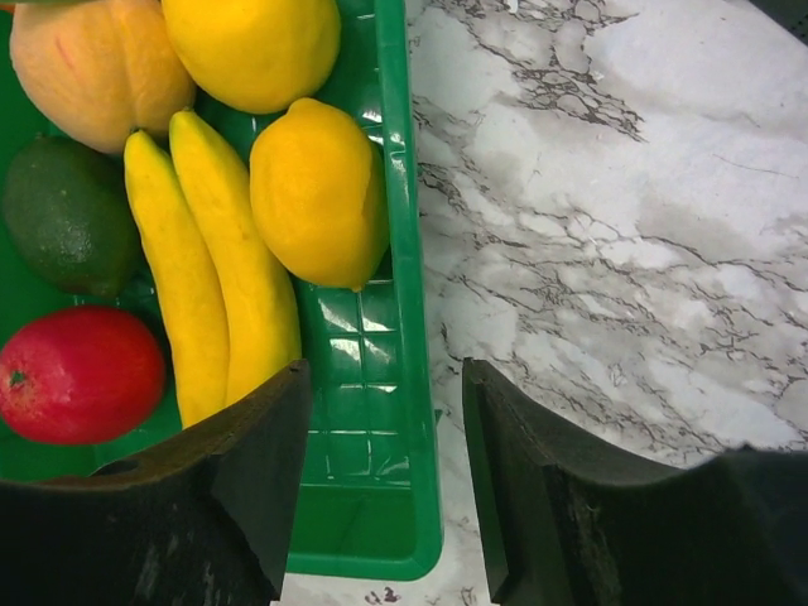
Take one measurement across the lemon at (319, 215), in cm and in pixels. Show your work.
Actual size ≈ 8.2 cm
Edges: (319, 101), (319, 284)
Size in pixels = 284 − 101 = 183 px
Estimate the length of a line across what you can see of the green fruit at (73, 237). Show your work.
Actual size ≈ 8.1 cm
Edges: (47, 137), (88, 293)
Size in pixels = √((88 − 47)² + (293 − 137)²) = 161 px
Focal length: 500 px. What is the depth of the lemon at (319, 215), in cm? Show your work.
Depth = focal length × actual size ÷ size in pixels = 500 × 8.2 ÷ 183 = 22.4 cm
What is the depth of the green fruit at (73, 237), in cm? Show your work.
Depth = focal length × actual size ÷ size in pixels = 500 × 8.1 ÷ 161 = 25.2 cm
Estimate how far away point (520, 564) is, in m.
0.08
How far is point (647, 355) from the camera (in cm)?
24.7
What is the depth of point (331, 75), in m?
0.26
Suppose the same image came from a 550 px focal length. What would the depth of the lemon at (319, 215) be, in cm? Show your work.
Depth = focal length × actual size ÷ size in pixels = 550 × 8.2 ÷ 183 = 24.6 cm
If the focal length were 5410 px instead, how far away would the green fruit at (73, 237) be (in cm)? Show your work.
Depth = focal length × actual size ÷ size in pixels = 5410 × 8.1 ÷ 161 = 272.2 cm
